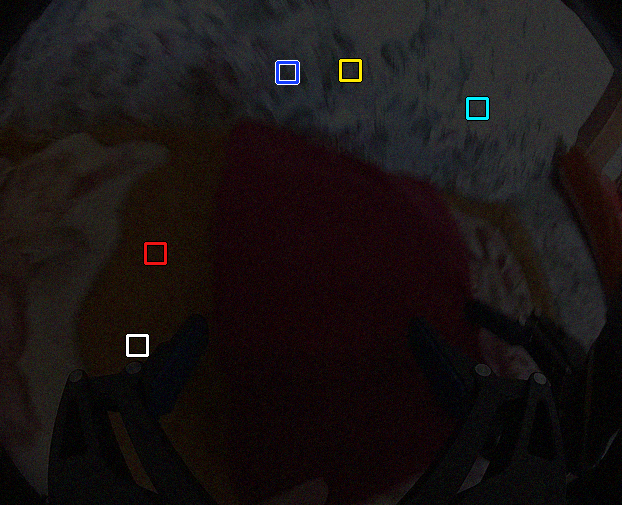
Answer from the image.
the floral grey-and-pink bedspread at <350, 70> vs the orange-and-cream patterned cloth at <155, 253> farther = the floral grey-and-pink bedspread
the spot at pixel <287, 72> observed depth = 8.3 inches
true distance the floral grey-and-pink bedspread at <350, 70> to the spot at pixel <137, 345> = 13.0 inches
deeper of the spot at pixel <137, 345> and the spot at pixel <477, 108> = the spot at pixel <477, 108>
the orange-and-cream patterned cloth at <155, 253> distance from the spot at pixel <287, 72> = 9.0 inches
